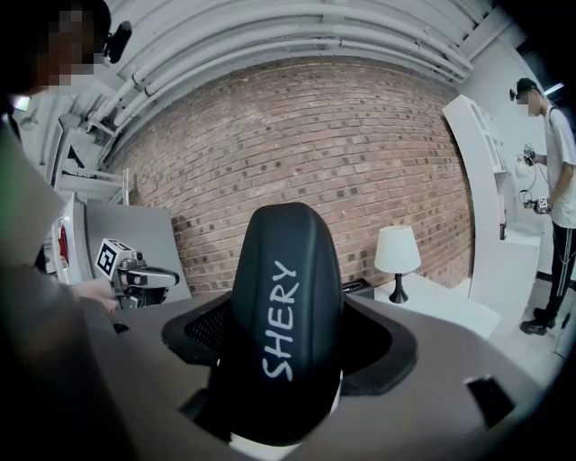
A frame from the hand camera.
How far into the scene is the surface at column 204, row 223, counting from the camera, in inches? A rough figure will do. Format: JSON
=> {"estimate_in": 29}
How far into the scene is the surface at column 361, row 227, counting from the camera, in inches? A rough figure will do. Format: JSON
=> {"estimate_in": 28}
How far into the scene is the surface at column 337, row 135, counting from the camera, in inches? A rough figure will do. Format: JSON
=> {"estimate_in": 27}
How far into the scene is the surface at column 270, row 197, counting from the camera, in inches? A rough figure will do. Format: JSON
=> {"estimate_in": 28}
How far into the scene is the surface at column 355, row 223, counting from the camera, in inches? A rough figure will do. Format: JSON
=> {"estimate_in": 28}
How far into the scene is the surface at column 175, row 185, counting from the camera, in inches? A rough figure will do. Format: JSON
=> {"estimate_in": 29}
